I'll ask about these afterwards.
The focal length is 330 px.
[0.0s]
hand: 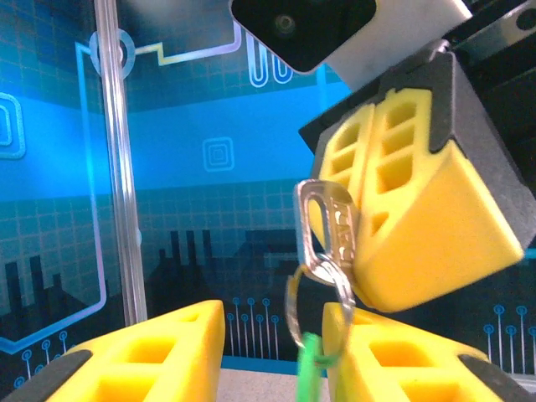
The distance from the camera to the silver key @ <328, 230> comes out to 77 mm.
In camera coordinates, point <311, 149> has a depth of 156 mm.
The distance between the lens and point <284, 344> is 736 mm.
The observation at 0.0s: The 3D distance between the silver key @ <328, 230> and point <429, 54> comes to 70 mm.
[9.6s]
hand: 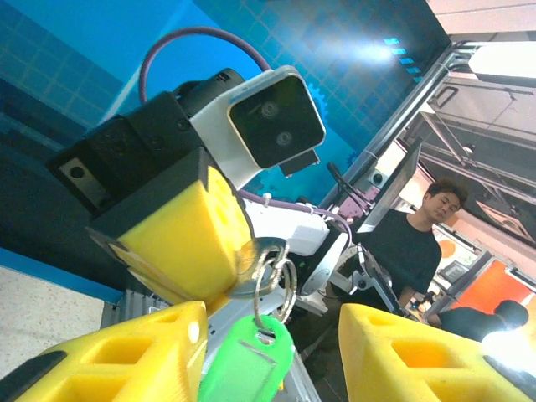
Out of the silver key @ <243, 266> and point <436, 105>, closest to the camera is the silver key @ <243, 266>.
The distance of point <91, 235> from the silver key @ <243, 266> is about 71 mm.
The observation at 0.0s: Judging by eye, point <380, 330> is 72 mm from the camera.
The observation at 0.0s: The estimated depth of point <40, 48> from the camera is 640 mm.
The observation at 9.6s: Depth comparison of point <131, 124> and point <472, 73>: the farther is point <472, 73>.
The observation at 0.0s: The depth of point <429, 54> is 102 mm.
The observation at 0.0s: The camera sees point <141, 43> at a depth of 776 mm.
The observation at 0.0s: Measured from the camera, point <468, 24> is 110 mm away.
